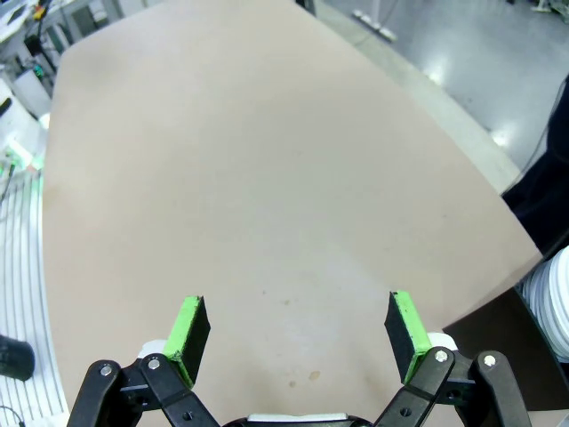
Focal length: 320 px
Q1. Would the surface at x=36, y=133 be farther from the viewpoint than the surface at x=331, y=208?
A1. Yes.

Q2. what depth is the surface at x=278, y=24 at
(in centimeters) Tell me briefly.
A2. 59.9 centimetres, roughly.

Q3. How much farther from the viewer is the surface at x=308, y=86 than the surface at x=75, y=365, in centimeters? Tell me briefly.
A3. The gap is 18.3 centimetres.

